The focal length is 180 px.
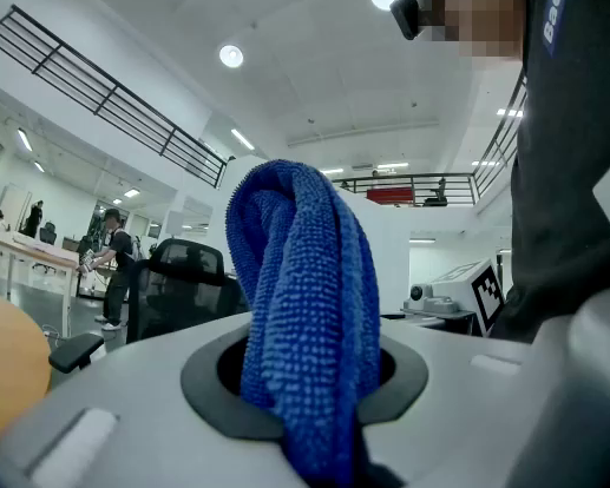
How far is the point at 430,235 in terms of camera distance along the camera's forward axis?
169.90 inches

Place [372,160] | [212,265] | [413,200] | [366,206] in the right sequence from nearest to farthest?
1. [212,265]
2. [366,206]
3. [413,200]
4. [372,160]

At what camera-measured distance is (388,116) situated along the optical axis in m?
4.421

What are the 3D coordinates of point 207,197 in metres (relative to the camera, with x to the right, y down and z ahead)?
(-2.269, -1.046, 3.682)

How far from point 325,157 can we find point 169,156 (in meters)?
5.732

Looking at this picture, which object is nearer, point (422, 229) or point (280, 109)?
point (422, 229)

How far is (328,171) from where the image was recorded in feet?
23.850

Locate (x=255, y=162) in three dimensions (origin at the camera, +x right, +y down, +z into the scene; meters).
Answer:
(-1.096, -1.803, 3.572)

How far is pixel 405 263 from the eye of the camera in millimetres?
2090

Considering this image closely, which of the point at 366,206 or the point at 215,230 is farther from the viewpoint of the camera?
the point at 215,230

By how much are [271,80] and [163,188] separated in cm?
421.9

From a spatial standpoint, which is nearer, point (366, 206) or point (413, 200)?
point (366, 206)

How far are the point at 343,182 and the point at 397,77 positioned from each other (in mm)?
3257

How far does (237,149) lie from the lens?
19.818 feet

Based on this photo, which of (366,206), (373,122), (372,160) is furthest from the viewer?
(372,160)

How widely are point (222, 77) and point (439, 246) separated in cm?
742.1

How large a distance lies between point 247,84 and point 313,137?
9.712 feet

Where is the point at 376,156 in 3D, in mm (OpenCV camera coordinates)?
(2870, -3405, 6207)

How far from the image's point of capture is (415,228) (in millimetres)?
3994

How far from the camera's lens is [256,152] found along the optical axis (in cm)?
592.5

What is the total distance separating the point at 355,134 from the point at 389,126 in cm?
120.8

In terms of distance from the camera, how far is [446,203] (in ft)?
11.142

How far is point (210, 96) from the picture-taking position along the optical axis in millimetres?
3180
